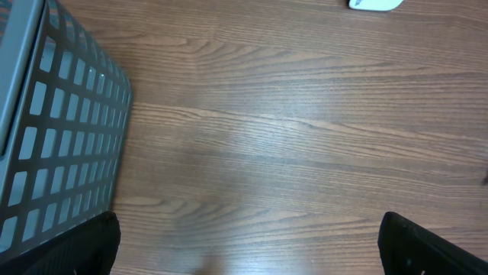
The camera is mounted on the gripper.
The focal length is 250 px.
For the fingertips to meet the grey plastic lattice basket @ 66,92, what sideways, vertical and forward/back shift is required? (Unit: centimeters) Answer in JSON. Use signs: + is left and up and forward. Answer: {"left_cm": 16.6, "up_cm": 0.9, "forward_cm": 15.4}
